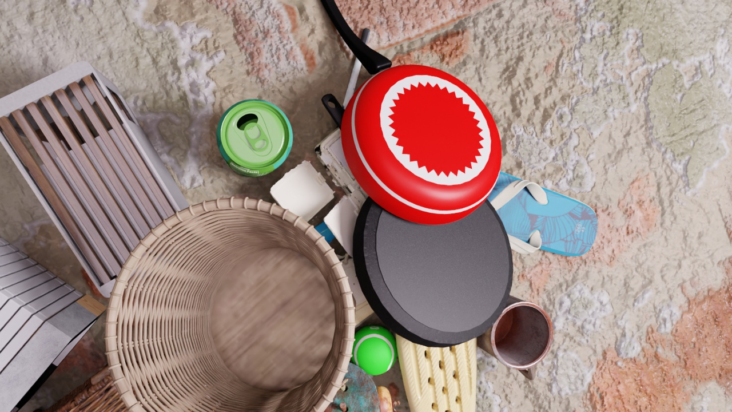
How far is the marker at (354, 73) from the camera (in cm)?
72.0
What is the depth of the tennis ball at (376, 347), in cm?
71.1
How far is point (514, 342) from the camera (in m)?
0.686
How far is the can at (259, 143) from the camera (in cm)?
62.8
